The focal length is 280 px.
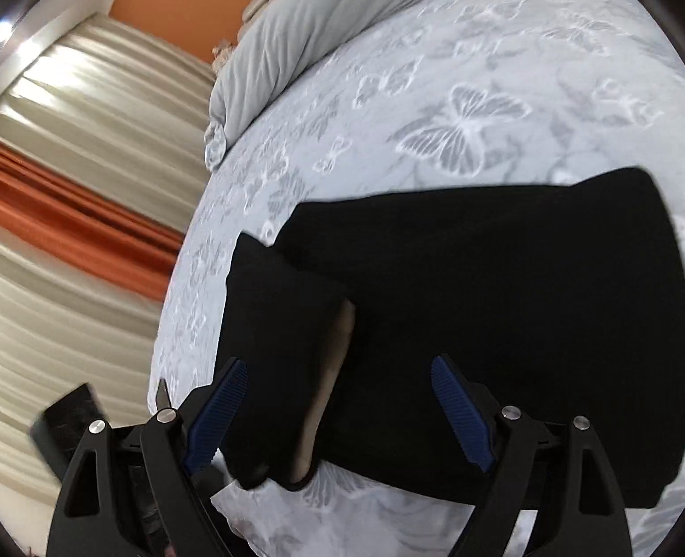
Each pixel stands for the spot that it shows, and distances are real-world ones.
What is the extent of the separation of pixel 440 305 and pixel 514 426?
0.11 meters

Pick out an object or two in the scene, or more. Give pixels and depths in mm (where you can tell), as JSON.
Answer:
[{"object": "orange band", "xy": [71, 208]}, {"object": "pants", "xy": [496, 306], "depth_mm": 137}, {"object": "bedspread", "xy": [429, 105], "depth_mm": 245}, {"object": "pillow", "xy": [272, 47]}]

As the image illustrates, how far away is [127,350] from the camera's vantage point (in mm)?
1071

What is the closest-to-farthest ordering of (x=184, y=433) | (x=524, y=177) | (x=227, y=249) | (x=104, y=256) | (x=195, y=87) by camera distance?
1. (x=184, y=433)
2. (x=524, y=177)
3. (x=227, y=249)
4. (x=104, y=256)
5. (x=195, y=87)

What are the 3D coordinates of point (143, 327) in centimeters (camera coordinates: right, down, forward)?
(-105.9, 25.7, 116.3)

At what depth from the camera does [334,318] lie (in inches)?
7.33

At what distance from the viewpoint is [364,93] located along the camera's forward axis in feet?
1.17

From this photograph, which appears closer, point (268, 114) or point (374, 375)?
point (374, 375)

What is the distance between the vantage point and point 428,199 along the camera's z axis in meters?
0.20

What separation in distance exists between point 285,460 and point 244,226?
1.262ft

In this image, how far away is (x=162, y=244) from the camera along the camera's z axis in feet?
4.15

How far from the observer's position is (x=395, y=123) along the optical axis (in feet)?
0.89

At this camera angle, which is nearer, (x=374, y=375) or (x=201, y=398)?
(x=201, y=398)

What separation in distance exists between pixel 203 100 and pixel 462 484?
231.0cm

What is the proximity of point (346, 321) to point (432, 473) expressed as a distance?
11.7cm

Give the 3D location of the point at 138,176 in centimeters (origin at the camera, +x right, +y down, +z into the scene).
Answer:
(-118.3, -60.1, 119.4)

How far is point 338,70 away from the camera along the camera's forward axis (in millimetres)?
501

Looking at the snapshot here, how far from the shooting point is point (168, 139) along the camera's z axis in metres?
1.34
